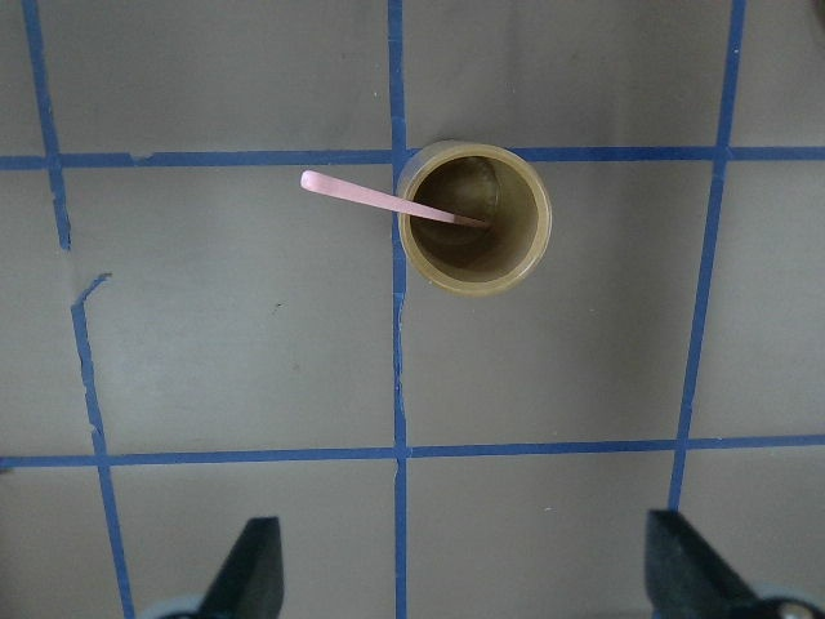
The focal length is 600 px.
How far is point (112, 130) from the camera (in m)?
0.416
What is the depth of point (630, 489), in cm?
51.3
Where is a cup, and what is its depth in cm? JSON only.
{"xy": [480, 181], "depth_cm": 42.1}
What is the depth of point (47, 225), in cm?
43.3
